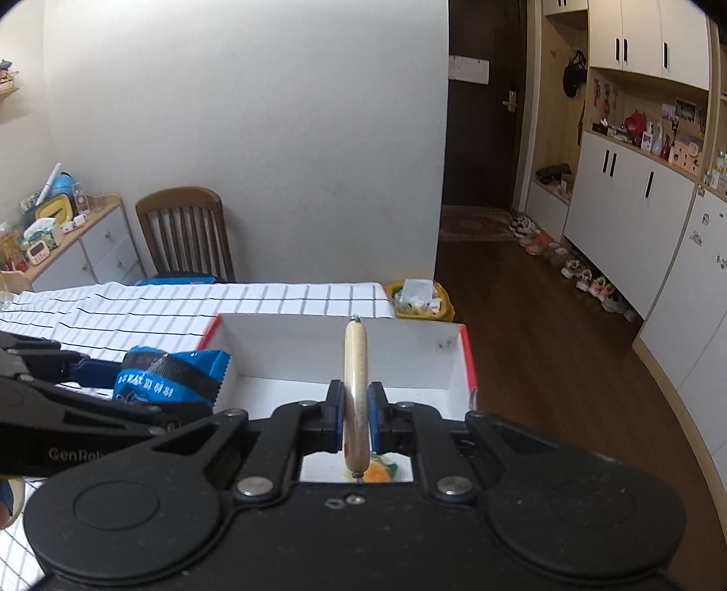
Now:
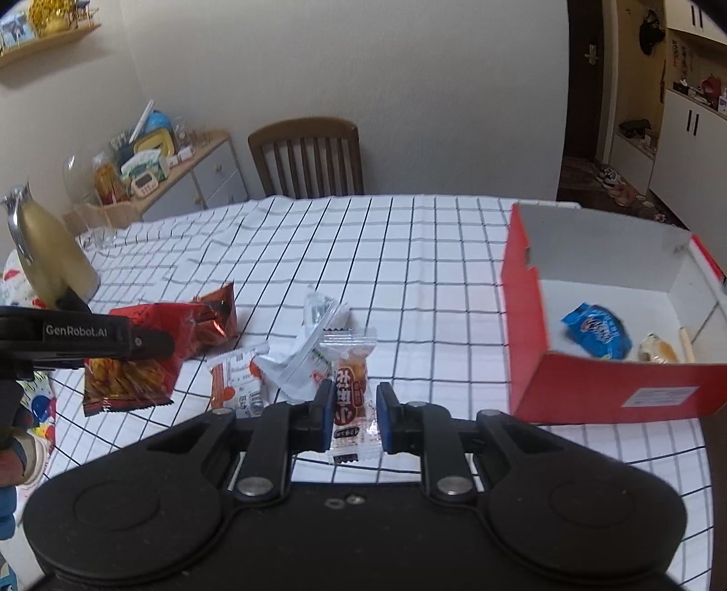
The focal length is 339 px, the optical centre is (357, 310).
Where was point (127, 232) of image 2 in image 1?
[18, 299]
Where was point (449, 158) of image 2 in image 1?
[318, 224]
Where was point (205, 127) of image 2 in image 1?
[103, 191]
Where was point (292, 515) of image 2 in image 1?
on the gripper
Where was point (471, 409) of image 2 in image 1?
hidden
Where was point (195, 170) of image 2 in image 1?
[83, 238]
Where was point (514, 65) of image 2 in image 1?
[384, 124]
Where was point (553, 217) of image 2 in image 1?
[258, 324]
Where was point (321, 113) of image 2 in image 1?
[197, 182]
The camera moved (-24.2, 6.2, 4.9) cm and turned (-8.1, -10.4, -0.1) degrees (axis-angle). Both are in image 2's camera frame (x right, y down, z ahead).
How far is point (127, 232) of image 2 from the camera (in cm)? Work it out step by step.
Same point in image 1: (18, 299)
Lens distortion: too large to triangulate
Depth ≈ 63.0 cm
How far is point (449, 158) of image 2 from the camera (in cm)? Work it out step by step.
Same point in image 1: (318, 224)
Lens distortion: too large to triangulate
Depth ≈ 103.6 cm
